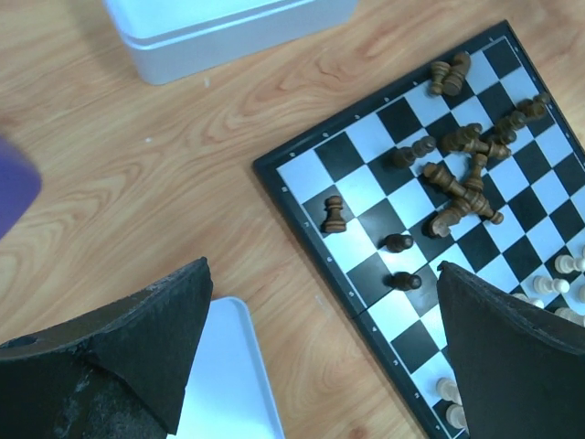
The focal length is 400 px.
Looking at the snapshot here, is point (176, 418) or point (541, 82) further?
point (541, 82)

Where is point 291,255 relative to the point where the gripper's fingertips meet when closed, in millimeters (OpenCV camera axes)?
(-13, 10, 166)

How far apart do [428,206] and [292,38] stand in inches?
7.13

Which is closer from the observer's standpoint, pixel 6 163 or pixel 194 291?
pixel 194 291

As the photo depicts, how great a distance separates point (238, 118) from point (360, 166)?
0.105 meters

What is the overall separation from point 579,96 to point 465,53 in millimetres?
156

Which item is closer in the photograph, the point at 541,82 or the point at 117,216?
the point at 117,216

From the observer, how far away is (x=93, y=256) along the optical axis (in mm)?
292

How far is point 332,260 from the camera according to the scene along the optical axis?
303 millimetres

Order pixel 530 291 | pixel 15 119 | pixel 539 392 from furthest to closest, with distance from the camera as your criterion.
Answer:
1. pixel 530 291
2. pixel 15 119
3. pixel 539 392

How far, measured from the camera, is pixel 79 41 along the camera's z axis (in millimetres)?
308

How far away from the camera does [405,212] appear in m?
0.317

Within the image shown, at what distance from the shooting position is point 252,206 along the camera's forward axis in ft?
1.031

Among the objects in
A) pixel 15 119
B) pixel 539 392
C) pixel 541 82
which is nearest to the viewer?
pixel 539 392

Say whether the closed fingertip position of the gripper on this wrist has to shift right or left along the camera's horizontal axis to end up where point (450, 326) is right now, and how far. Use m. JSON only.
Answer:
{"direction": "right", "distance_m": 0.042}

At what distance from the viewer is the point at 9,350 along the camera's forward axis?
71 millimetres

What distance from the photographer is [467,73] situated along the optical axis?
0.342 metres

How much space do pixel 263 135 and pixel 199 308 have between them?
0.209 metres

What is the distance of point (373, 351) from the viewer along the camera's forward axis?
1.007ft

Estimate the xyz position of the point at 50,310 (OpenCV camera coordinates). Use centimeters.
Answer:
(-16.5, 6.2, 28.4)

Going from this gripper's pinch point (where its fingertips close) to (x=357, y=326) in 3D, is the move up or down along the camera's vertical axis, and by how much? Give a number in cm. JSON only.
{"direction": "down", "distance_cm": 6.4}

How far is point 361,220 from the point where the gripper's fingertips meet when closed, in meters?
0.168

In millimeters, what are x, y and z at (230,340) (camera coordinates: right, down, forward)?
(-45, 90, 297)

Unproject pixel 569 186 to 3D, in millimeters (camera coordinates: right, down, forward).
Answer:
(260, -32, 347)

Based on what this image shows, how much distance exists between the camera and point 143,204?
0.990 ft

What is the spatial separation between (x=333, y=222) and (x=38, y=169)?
0.694 feet

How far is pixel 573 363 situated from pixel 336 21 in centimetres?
33.6
